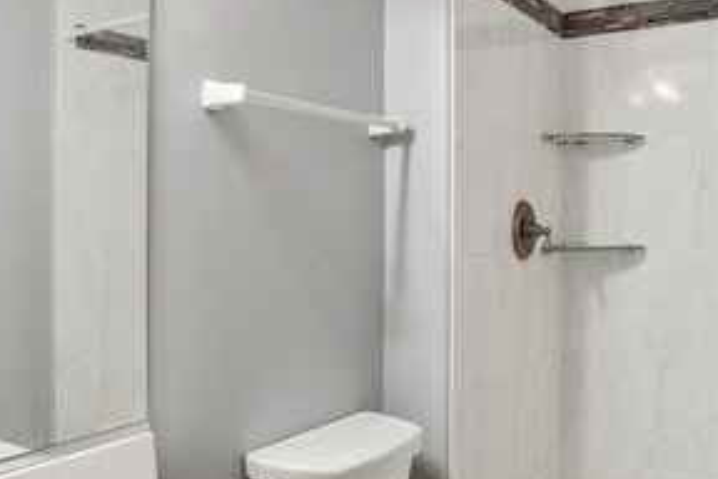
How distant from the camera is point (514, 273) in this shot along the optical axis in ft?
7.62

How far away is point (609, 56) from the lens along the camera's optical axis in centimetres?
268

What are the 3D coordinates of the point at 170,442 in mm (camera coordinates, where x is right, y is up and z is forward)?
(-330, -352, 1420)

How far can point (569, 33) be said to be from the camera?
2724mm

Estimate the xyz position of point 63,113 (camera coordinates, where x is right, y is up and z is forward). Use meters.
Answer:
(-0.45, 0.19, 1.21)

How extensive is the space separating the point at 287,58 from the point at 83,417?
824 millimetres

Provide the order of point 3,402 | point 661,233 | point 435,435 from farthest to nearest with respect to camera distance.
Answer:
1. point 661,233
2. point 435,435
3. point 3,402

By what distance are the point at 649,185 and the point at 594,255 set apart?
10.9 inches

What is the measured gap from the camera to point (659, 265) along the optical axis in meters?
2.64

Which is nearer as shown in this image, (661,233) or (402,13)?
(402,13)

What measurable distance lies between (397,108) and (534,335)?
2.87 ft

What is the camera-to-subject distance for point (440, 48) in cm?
195

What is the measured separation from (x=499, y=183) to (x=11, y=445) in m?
1.44

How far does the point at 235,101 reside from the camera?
1434 mm

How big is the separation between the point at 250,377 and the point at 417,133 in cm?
74

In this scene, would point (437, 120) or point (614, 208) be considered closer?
point (437, 120)

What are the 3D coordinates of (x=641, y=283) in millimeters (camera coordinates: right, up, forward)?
(875, -132, 2661)

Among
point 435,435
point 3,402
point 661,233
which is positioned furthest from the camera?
point 661,233

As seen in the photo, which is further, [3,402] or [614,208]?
[614,208]

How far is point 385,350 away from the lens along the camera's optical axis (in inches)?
80.5

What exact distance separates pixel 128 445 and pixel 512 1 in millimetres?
1589

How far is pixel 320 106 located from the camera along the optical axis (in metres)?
1.74

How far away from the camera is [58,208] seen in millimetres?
1211
